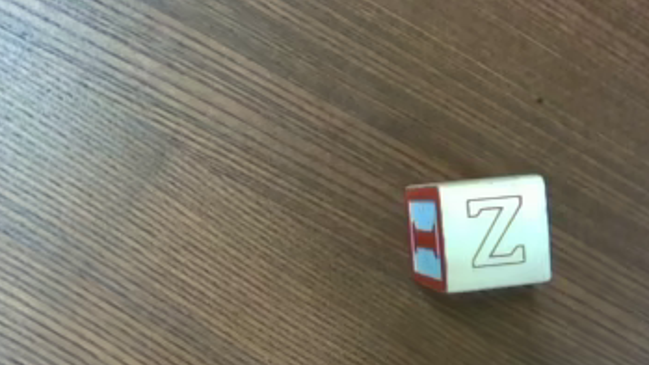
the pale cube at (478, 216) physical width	1.5 in
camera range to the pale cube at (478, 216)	6.4 in
